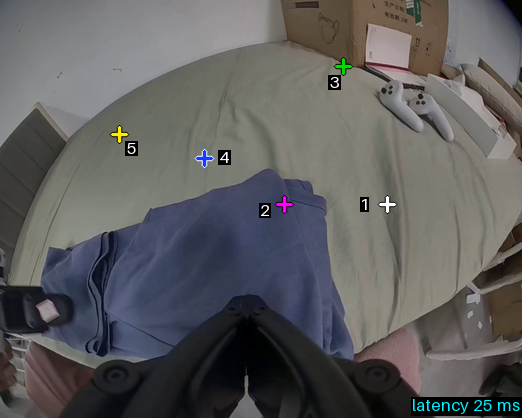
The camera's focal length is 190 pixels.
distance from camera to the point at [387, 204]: 19 centimetres
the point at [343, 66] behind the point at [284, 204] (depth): 28 centimetres
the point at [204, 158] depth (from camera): 27 centimetres
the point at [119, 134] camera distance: 42 centimetres
